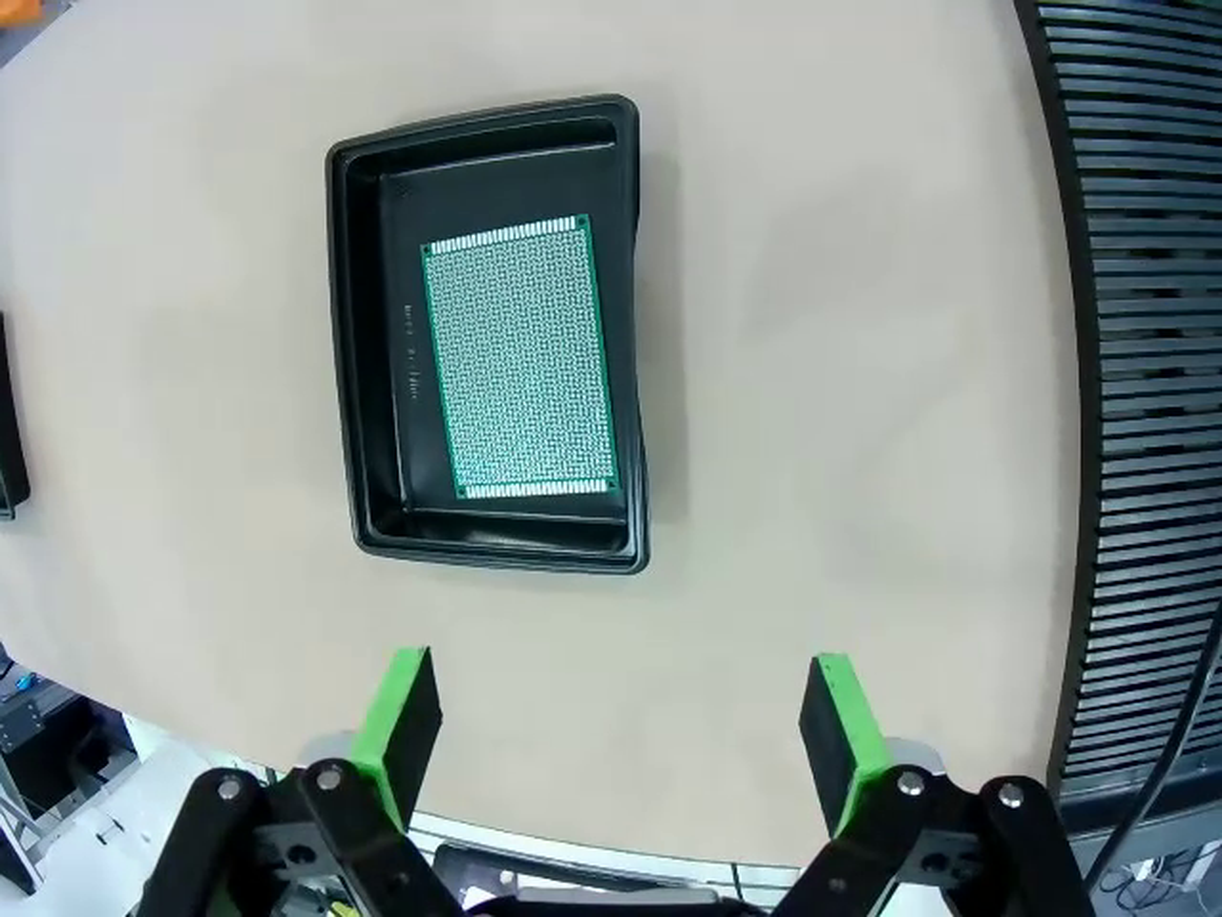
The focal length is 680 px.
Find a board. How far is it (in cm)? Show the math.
Pixel: (518, 358)
Edges: (504, 228), (537, 494)
Apparent size = √((537 − 504)² + (494 − 228)²) = 268 px
Physical size ≈ 12.0 cm
Depth = focal length × physical size ÷ apparent size = 680 × 12.0 ÷ 268 = 30.4 cm
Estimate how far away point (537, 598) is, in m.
0.33
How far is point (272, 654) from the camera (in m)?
0.39
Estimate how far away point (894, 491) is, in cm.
27.1
